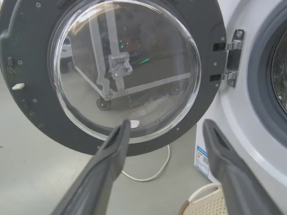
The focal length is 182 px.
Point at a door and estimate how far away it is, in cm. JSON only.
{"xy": [26, 56], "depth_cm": 31.4}
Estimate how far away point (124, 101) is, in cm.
36.6
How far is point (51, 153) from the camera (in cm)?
87.6
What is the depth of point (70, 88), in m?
0.339
